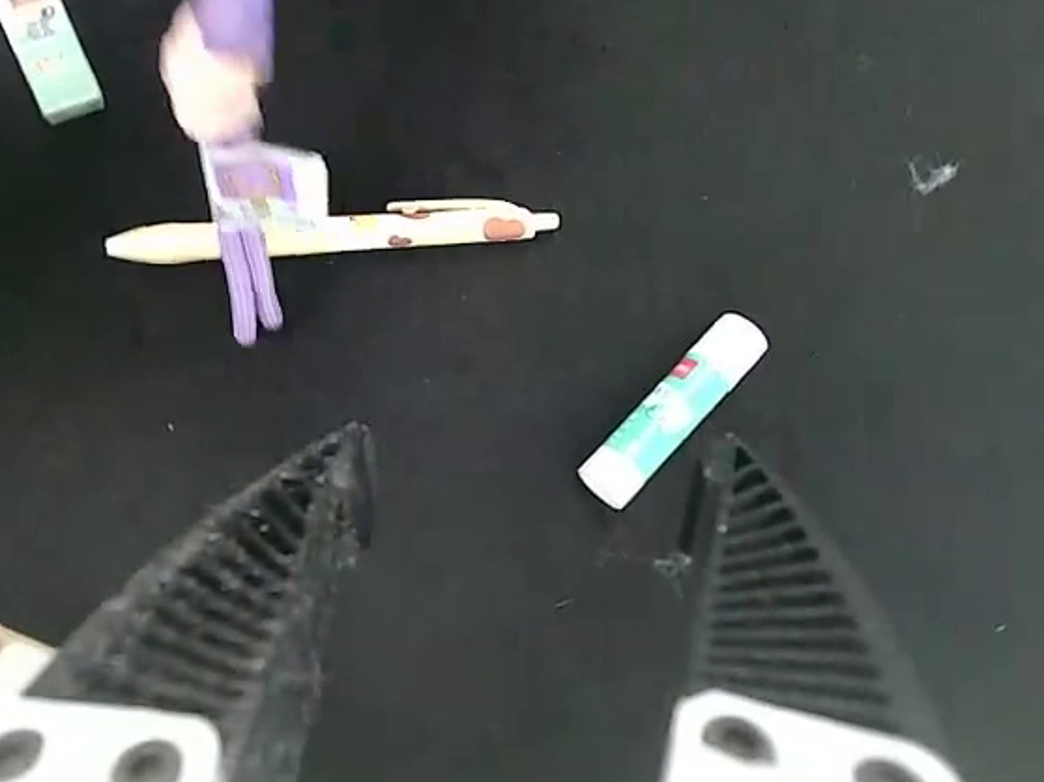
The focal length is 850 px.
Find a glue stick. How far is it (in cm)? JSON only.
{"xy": [668, 410], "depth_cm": 30.8}
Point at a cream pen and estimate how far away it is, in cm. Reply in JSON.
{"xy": [390, 234], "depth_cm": 27.8}
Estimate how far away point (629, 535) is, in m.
0.32
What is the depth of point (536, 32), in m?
0.30
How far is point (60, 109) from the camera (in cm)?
24.1
